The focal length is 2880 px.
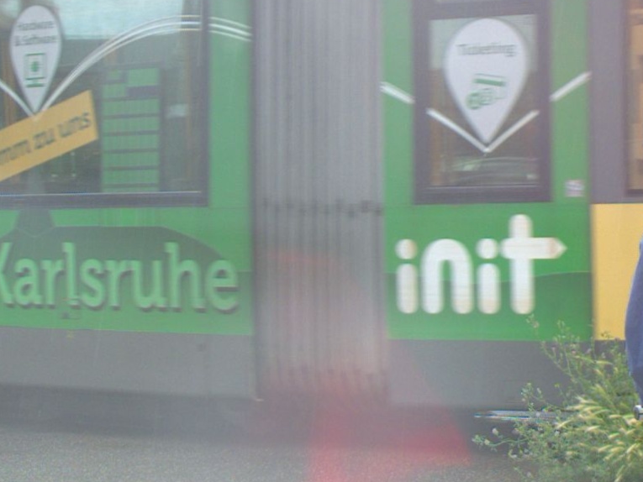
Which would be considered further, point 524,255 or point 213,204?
point 213,204

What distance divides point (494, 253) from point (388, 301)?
0.63 metres

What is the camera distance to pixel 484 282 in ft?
45.4

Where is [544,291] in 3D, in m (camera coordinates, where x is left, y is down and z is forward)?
(-1.05, 0.24, 13.63)

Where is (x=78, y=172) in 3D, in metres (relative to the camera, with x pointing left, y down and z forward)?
(1.33, -0.37, 15.73)

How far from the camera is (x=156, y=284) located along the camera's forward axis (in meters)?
15.2

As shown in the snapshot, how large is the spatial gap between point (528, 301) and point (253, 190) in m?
1.77

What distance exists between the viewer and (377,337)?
46.3 ft

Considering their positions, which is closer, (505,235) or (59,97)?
(505,235)

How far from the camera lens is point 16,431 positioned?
16.6 metres

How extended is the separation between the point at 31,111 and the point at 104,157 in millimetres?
681

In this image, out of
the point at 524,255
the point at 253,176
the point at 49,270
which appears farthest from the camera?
the point at 49,270

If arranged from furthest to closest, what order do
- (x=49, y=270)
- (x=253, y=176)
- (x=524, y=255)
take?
(x=49, y=270) > (x=253, y=176) > (x=524, y=255)

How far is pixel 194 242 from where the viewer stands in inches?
586

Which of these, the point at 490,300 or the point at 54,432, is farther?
the point at 54,432

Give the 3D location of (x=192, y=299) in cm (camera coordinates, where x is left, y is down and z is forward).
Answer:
(67, 30, 1499)

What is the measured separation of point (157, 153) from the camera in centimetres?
1519

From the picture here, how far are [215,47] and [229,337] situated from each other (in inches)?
58.3

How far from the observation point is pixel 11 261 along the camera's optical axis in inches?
633

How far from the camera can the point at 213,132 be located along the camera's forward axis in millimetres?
14784

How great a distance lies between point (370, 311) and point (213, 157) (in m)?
1.21

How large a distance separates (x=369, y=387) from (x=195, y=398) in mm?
1142

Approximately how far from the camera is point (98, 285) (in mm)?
15597
